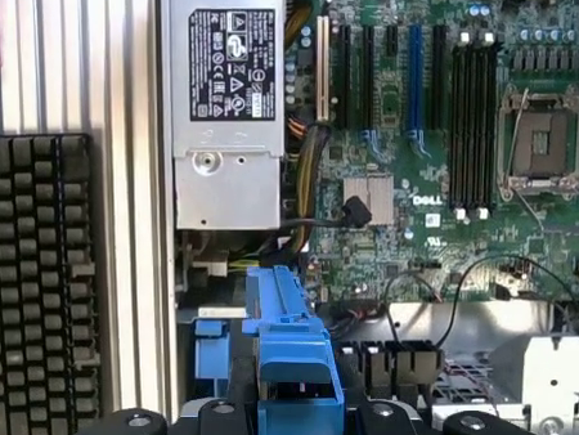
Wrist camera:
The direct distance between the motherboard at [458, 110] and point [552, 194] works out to 11.9 cm.
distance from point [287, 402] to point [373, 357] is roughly 29.7 cm
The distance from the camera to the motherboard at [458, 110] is 46.2 cm.
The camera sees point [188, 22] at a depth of 29.4 cm.
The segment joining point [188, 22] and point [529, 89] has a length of 32.3 cm.
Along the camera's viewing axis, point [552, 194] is 47.9 cm out.
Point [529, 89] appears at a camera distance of 46.7 cm.
